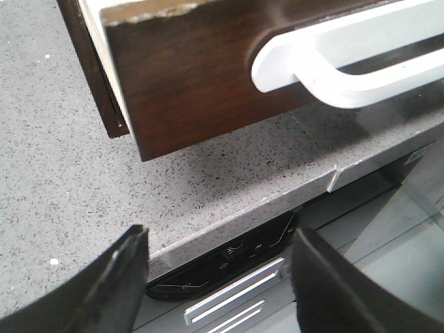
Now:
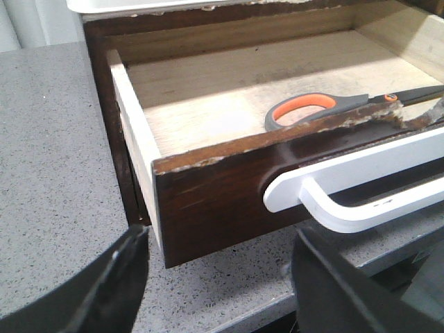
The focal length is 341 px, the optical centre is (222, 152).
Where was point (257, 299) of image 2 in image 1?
[247, 199]
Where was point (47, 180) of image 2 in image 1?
[13, 89]
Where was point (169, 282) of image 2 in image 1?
[156, 187]
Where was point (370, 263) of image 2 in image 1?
[366, 161]
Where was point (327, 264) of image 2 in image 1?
on the gripper
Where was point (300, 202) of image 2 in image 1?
[296, 80]
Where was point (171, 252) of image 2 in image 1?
[144, 140]
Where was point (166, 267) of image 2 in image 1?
[143, 160]
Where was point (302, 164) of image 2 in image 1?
[299, 26]
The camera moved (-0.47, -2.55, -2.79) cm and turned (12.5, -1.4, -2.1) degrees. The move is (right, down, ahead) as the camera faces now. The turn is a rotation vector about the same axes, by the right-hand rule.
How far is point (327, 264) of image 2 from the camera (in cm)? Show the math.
Same point in image 1: it moves with the camera, so can't triangulate
Estimated depth: about 8.8 cm
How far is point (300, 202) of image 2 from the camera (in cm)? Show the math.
Same point in image 1: (296, 80)
Lens distortion: small
With the camera's turn undone = (296, 80) rotated by (-12.5, 1.4, 2.1) degrees = (304, 158)
Parallax in y = 158 - 202 = -44 px
Pixels from centre = 158 - 152 = 6 px
Depth = (focal length * move down - pixels from centre * move ahead) / parallax = (341 * (-2.55) - 6 * (-2.79)) / (-44) = (-869.55 - (-16.74)) / (-44) = -852.81 / (-44) = 19.4 cm
